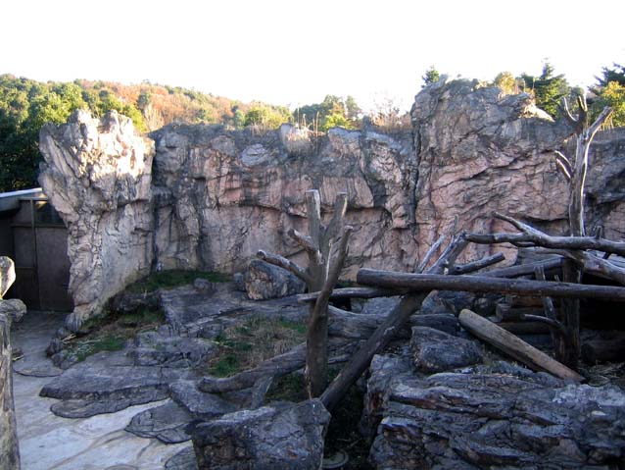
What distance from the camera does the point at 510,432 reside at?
477 centimetres

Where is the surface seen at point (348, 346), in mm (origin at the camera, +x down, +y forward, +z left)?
(1373, 6980, -440)

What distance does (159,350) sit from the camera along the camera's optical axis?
30.7 feet

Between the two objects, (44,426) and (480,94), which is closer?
(44,426)

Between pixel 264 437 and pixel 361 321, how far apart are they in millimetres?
2239

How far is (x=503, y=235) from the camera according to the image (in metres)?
6.11

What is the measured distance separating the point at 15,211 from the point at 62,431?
8.07 m

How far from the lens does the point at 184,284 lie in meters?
13.1

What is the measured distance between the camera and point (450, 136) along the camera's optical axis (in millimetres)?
12211

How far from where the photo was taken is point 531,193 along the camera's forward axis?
11914 mm

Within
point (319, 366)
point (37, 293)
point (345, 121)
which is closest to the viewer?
point (319, 366)

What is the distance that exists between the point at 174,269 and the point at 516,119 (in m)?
8.46

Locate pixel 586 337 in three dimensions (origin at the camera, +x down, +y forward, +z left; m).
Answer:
(1.21, 6.72, -3.24)

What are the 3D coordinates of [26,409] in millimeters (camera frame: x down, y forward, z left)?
(2406, 7832, 3940)

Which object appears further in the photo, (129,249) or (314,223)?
(129,249)

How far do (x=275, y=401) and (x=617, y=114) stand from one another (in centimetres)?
1172

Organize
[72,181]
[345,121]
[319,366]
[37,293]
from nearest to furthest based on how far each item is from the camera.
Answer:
[319,366], [72,181], [37,293], [345,121]

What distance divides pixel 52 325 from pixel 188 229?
367cm

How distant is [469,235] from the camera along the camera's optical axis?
21.4 feet

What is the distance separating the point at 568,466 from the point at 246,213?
10.2 meters

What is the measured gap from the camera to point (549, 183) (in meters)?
11.8

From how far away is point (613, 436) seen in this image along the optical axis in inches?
177

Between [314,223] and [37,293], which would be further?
[37,293]
